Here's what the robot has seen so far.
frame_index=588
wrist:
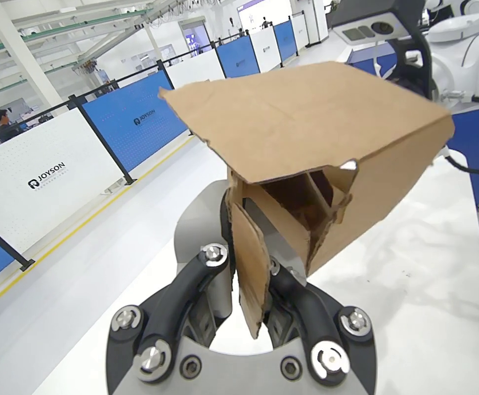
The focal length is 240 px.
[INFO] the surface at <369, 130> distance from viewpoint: 3.6 in
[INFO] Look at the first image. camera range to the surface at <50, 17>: 166.3 in
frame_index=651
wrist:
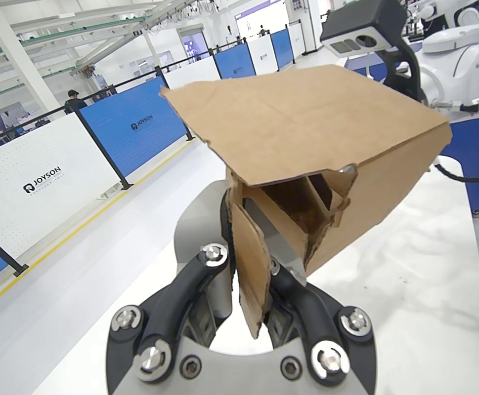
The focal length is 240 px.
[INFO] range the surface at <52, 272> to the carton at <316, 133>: 99.9 in
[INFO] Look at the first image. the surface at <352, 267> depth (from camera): 14.7 in
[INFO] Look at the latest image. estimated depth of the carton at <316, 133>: 3.6 in
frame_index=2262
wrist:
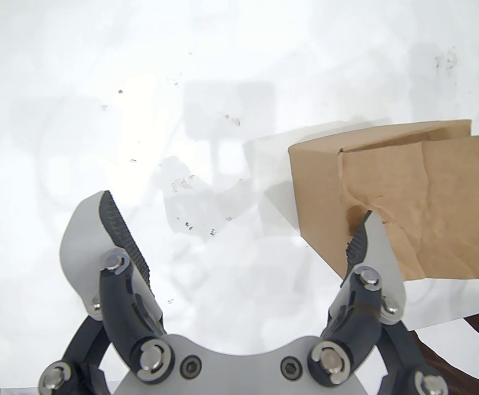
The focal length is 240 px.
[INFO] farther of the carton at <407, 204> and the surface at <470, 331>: the surface at <470, 331>
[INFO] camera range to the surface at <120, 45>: 6.3 in
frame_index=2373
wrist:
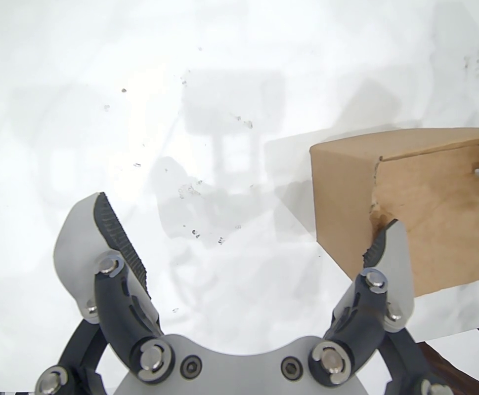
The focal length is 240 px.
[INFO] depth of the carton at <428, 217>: 4.5 in
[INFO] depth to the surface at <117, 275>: 2.9 in
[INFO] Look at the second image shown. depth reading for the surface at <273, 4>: 215.1 in
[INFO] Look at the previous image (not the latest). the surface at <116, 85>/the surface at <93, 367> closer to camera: the surface at <93, 367>
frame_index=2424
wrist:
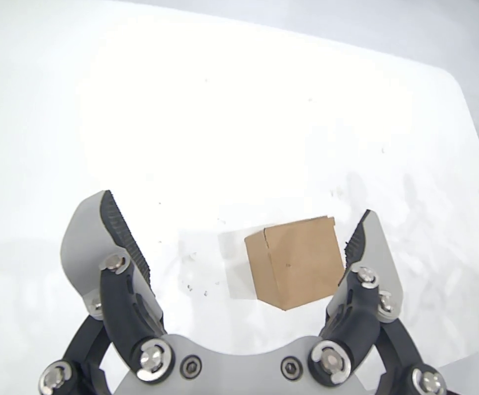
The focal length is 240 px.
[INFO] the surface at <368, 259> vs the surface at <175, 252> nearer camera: the surface at <368, 259>
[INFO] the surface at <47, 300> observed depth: 9.6 in
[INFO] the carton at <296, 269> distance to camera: 9.4 in
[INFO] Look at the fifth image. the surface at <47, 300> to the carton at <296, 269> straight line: 10.5 in
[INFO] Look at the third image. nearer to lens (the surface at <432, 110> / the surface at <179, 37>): the surface at <179, 37>
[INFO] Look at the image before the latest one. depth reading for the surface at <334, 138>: 7.0 in
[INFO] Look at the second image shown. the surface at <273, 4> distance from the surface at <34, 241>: 259.3 in
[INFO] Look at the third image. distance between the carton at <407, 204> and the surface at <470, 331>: 75.9 in
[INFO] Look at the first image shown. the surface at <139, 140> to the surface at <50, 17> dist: 147.1 in
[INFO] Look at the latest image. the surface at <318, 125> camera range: 15.6 in
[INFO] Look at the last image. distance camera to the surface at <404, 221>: 15.4 in
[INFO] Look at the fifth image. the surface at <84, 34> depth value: 13.0 in
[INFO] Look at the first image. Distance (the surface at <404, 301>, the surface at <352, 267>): 3.3 in
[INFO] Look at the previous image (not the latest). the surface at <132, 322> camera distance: 2.6 in
